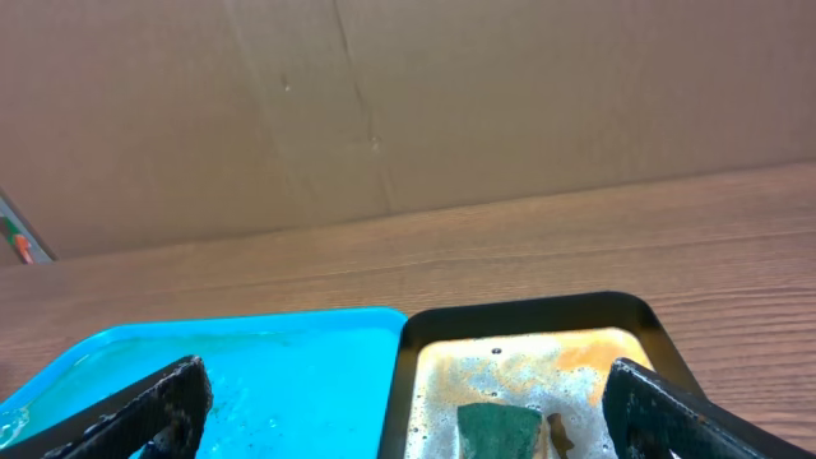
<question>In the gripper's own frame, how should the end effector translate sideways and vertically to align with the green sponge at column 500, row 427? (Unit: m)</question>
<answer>Go 0.058 m to the right and 0.143 m down.</answer>
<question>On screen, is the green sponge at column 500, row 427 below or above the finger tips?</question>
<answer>The green sponge at column 500, row 427 appears below the finger tips in the picture.</answer>
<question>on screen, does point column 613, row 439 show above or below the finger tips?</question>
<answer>Point column 613, row 439 appears below the finger tips in the photo.</answer>
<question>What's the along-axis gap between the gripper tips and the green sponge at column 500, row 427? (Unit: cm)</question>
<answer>Roughly 10.6 cm.</answer>
